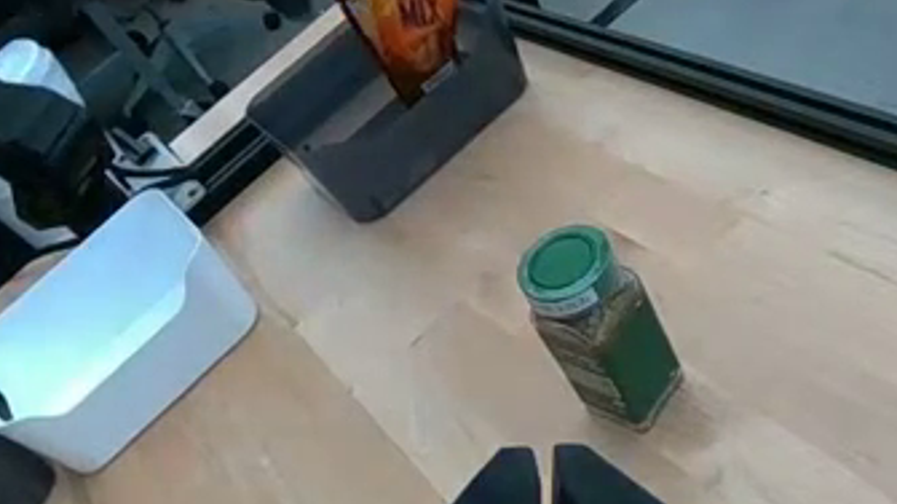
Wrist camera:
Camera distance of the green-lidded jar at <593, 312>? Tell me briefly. Relative to the camera, the green-lidded jar at <593, 312> sits at a depth of 0.379m.
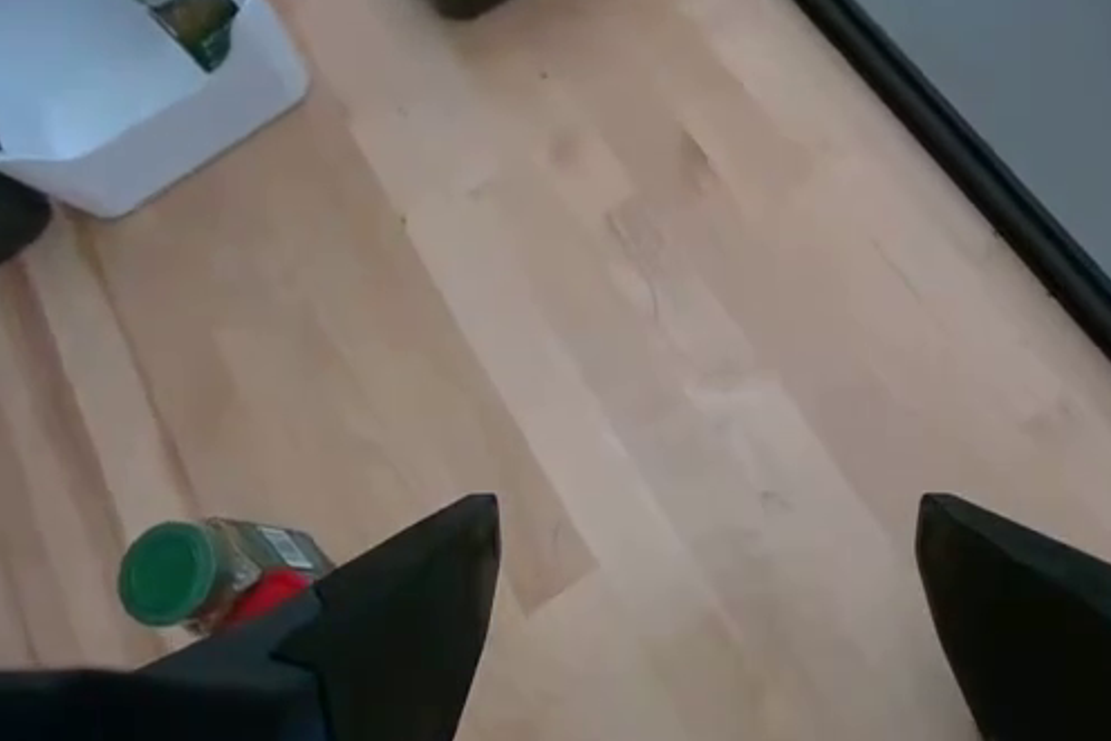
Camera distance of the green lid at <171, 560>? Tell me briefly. Relative to the camera, the green lid at <171, 560> sits at a depth of 0.311m.
